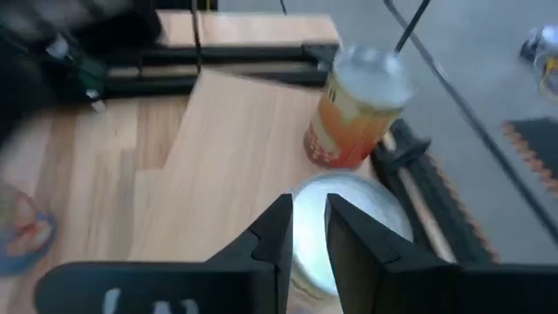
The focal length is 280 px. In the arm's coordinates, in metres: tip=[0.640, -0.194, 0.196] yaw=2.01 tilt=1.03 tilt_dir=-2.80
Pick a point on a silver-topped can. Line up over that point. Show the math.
Silver-topped can: at (314, 223)
Going straight down, the gripper lands at: (263, 300)
Gap right in the picture ~ 0.012 m
Gap up in the picture ~ 0.011 m
Picture right, in the arm's axes = (cos(yaw), sin(yaw)) = (cos(2.01), sin(2.01)) = (-0.425, 0.905)
Picture up, in the arm's axes = (-sin(yaw), cos(yaw)) = (-0.905, -0.425)
Move = gap right * picture right + gap up * picture up = 0.012 * (-0.425, 0.905) + 0.011 * (-0.905, -0.425) = (-0.015, 0.006) m
Goal = tip + move = (0.640, -0.194) + (-0.015, 0.006) = (0.625, -0.188) m
Length of the move = sqrt((-0.015)**2 + 0.006**2) = 0.016 m
Lined up to begin with (within 0.02 m)? 0.016 < 0.02, so yes
